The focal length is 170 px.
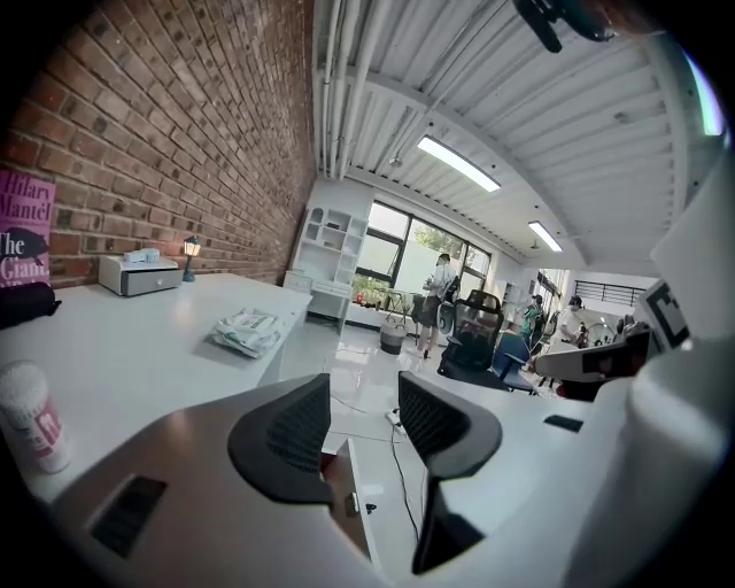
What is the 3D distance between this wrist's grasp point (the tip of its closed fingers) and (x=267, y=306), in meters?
0.638

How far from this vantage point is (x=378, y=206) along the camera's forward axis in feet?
11.374

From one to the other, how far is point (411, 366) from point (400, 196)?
3.093 metres

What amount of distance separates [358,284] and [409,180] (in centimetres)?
227.5

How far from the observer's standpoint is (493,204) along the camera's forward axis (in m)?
2.653

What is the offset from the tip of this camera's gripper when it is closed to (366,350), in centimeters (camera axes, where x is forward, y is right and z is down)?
(219.4, 1.7, 76.4)

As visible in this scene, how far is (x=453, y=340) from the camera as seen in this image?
115.4 centimetres

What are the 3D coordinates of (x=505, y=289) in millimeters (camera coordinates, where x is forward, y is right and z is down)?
(3713, 3571, -32)

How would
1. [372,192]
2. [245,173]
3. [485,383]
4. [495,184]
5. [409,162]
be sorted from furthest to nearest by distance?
[372,192]
[409,162]
[495,184]
[485,383]
[245,173]

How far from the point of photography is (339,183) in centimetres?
294.4

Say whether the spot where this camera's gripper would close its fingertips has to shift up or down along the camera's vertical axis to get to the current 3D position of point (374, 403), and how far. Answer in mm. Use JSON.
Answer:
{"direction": "down", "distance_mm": 858}

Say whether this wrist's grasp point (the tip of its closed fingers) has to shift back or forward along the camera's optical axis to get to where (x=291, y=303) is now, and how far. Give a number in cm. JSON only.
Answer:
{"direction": "forward", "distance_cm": 65.6}

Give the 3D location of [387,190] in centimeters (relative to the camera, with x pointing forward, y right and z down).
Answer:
(307.2, 43.5, -195.9)

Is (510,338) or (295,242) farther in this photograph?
(295,242)

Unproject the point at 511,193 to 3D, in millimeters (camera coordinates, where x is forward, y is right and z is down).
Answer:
(2120, 2395, -1602)

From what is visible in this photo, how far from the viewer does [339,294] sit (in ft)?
8.210

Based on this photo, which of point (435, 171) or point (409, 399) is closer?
point (409, 399)

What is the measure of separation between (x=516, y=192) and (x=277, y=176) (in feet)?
10.917

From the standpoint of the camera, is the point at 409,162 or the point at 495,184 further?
the point at 409,162

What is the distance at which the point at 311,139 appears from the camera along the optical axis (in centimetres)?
172.3

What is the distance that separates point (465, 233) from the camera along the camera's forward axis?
370.3 cm

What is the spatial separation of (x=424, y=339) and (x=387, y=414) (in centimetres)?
164.6

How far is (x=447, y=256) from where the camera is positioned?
8.745ft

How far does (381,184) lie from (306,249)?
74.93 inches

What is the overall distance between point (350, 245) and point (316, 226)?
650mm

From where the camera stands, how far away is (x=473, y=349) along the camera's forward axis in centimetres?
139.8

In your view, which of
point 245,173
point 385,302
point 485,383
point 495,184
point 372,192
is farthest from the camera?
point 385,302
